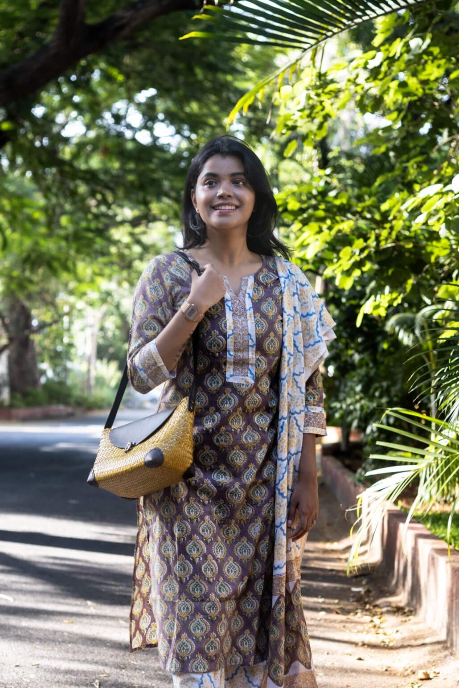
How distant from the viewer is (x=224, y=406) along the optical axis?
3319 mm

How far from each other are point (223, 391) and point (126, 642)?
255cm

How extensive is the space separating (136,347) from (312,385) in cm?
54

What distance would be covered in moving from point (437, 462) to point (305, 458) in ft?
6.96

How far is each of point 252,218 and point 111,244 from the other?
20.7m

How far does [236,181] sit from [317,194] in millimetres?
4729

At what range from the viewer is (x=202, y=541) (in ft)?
10.7

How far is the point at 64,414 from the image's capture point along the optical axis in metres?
40.8

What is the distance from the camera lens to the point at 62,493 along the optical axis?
11931mm

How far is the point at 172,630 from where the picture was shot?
3.24 m

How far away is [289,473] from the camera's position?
11.0 feet

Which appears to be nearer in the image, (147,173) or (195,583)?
(195,583)

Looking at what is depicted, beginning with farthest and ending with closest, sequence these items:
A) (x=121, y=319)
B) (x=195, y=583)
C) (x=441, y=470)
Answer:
(x=121, y=319) → (x=441, y=470) → (x=195, y=583)

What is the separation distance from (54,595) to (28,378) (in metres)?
34.2

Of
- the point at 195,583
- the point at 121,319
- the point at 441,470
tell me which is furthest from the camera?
the point at 121,319

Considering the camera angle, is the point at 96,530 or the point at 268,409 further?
the point at 96,530

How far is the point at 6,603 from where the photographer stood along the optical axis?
6311mm

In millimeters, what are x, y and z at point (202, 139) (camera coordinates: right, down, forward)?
(-406, -3054, 18316)

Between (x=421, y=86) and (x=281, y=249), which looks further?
(x=421, y=86)

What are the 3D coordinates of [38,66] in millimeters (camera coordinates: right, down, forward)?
(-2253, -3269, 14494)

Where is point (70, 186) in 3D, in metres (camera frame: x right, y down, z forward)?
(-2.53, -2.50, 19.32)

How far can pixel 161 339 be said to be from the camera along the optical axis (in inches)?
127

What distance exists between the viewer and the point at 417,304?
8.45 metres
